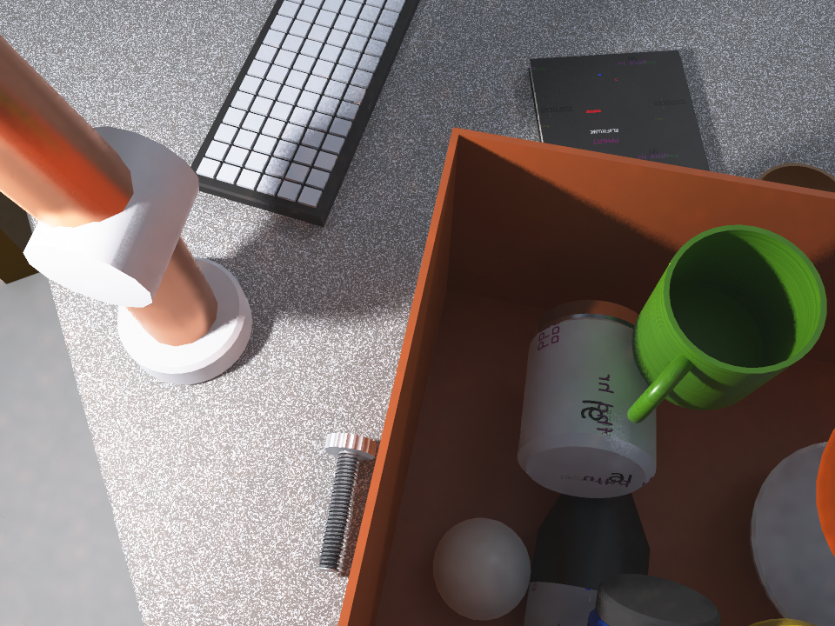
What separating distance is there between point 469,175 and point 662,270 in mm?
162

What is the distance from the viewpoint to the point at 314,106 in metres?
0.719

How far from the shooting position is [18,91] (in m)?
0.381

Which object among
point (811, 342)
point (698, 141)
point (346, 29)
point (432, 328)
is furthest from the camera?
point (346, 29)

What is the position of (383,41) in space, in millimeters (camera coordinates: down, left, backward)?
(-257, 33, -751)

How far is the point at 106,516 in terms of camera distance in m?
1.186

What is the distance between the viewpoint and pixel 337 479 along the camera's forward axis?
582mm

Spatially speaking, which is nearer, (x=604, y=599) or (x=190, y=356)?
(x=604, y=599)

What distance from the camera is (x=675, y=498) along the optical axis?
0.594 meters

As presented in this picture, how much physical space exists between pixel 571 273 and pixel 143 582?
1.266 feet

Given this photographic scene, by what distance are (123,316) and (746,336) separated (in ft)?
1.483

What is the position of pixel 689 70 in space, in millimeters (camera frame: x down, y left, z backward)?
(-231, -259, -755)

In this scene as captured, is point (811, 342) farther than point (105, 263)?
No

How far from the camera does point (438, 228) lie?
1.467 ft

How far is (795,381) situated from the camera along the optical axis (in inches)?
24.82

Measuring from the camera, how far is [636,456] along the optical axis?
1.539 ft

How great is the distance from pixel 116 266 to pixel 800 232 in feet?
1.325

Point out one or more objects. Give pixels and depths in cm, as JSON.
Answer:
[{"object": "keyboard", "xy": [302, 104], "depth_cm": 71.9}, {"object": "jar", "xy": [585, 403], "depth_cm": 47.6}]
